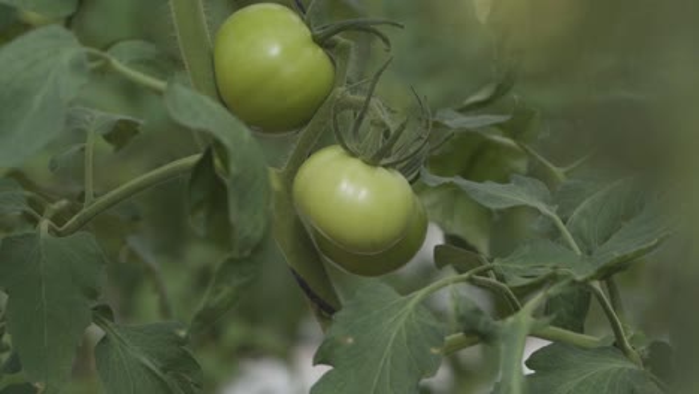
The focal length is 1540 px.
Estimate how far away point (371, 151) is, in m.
0.846
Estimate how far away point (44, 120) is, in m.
0.676
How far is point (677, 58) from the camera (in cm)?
43.0
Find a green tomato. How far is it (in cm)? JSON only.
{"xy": [353, 200], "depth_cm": 81.8}
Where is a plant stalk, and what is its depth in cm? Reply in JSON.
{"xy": [127, 193], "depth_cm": 84.5}
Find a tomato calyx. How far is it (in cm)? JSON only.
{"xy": [384, 132], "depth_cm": 85.1}
